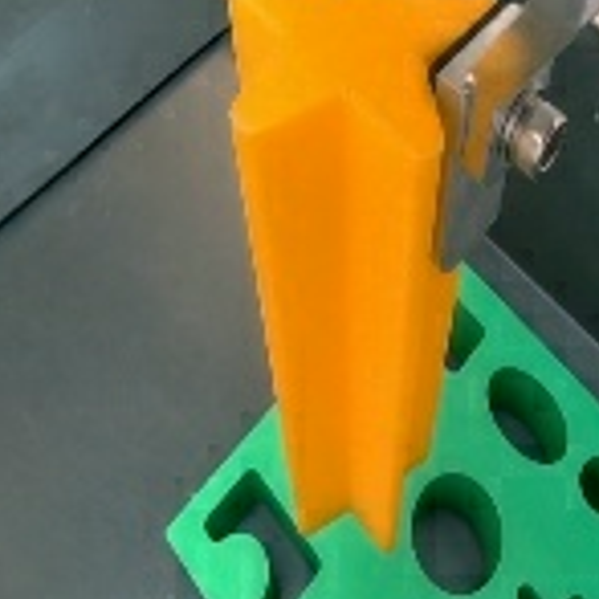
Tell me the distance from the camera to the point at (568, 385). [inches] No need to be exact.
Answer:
15
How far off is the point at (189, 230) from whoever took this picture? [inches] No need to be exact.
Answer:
20
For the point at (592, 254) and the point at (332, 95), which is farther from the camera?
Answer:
point at (592, 254)
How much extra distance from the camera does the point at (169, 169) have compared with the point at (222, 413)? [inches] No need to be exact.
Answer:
3
